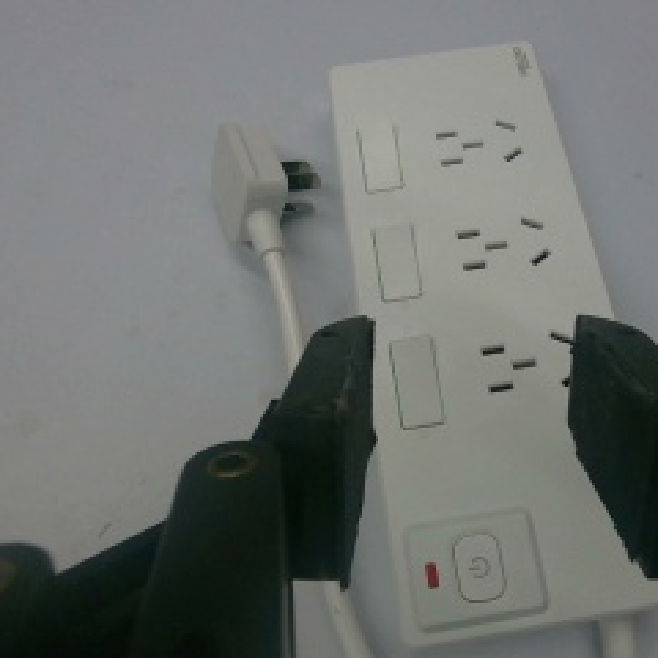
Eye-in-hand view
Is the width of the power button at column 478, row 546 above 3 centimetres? No
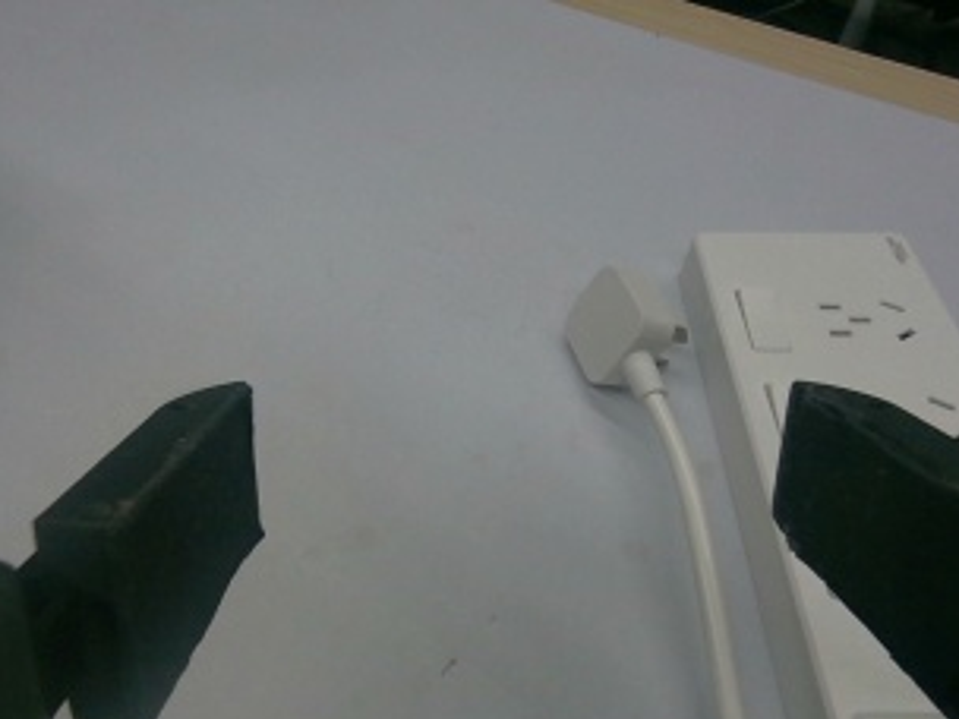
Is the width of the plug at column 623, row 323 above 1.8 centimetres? Yes
